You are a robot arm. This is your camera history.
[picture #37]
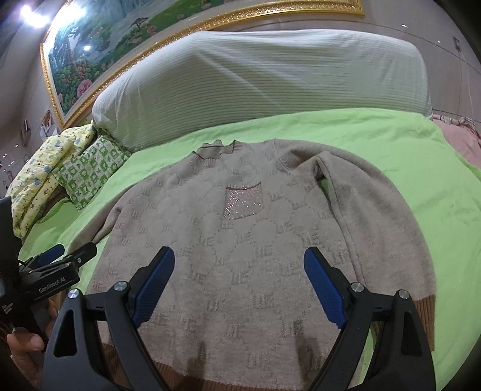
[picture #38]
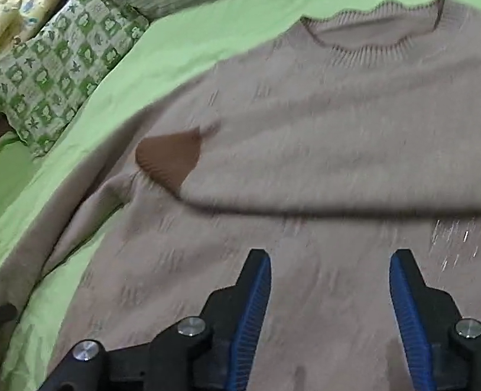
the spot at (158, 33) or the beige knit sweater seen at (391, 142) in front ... The beige knit sweater seen at (391, 142).
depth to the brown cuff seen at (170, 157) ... 343 mm.
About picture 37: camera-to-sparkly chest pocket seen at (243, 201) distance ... 341 mm.
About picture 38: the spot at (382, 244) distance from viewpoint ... 200 mm.
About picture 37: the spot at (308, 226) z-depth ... 240 mm.
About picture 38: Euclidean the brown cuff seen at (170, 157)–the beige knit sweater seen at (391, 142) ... 203 mm.
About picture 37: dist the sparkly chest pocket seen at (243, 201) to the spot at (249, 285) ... 167 mm.
